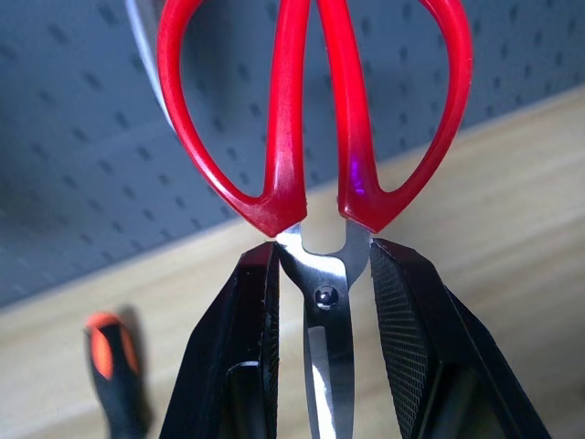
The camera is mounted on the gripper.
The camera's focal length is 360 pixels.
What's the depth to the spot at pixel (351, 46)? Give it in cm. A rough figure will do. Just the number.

9

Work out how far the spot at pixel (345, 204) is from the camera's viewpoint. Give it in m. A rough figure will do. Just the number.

0.10

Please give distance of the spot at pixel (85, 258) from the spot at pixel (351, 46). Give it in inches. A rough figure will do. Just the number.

11

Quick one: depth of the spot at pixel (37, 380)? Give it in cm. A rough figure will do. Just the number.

25

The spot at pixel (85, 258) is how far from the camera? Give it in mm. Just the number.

291

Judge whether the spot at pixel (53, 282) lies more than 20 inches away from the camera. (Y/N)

N.

